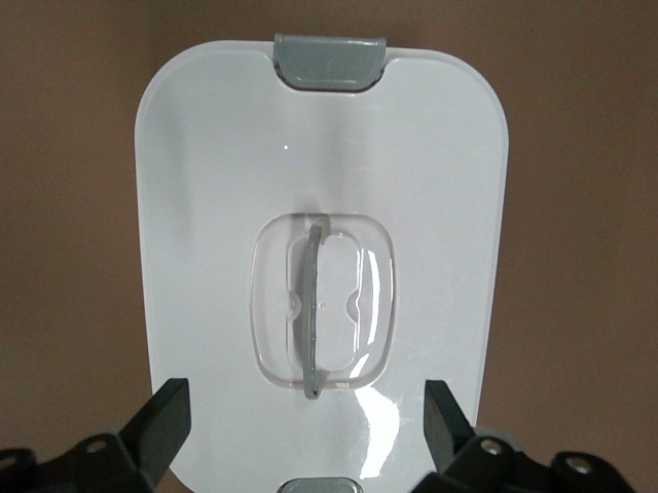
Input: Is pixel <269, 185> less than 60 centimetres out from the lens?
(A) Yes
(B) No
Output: (A) Yes
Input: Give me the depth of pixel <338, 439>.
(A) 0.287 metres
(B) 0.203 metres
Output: (A) 0.287 metres
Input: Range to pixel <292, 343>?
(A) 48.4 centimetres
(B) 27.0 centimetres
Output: (B) 27.0 centimetres
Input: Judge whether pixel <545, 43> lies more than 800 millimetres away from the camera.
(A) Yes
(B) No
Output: (B) No
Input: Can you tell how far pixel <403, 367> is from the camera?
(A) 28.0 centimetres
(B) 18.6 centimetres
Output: (A) 28.0 centimetres
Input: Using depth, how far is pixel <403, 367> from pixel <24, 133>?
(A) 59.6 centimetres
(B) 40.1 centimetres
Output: (B) 40.1 centimetres
